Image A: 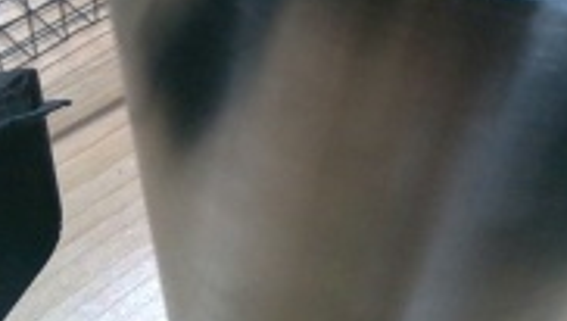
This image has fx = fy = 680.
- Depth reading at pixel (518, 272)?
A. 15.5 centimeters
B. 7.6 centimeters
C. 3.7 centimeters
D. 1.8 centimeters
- B
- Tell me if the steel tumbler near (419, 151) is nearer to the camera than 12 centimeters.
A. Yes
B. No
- A
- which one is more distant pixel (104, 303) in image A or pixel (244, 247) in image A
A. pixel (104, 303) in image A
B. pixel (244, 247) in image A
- A
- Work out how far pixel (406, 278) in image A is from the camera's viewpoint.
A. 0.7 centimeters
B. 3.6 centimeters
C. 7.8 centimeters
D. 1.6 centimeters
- C
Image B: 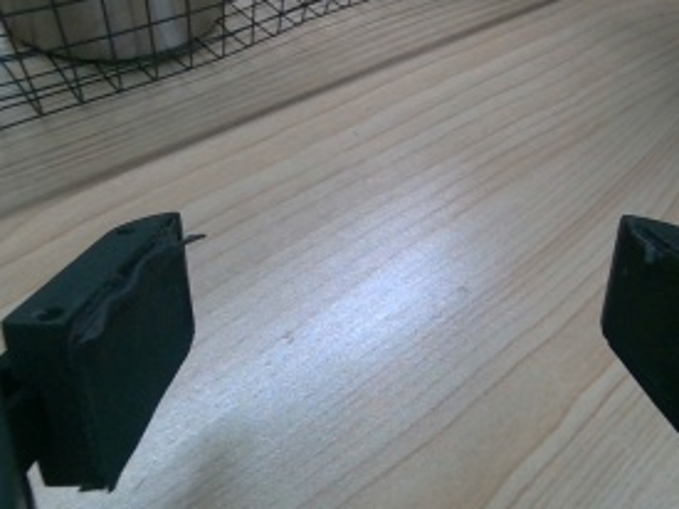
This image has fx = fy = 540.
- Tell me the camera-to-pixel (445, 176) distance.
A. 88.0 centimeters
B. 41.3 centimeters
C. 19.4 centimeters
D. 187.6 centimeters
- C
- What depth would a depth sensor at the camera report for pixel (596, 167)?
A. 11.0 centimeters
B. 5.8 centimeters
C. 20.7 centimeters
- C
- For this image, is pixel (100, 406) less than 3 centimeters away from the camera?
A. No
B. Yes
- A
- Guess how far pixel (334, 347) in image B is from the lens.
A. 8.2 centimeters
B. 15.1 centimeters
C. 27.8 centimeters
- B
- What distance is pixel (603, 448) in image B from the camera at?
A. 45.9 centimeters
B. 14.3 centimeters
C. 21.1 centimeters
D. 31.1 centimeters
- B
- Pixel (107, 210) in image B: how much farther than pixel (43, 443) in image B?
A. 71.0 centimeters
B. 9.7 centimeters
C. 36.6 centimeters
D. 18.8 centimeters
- B
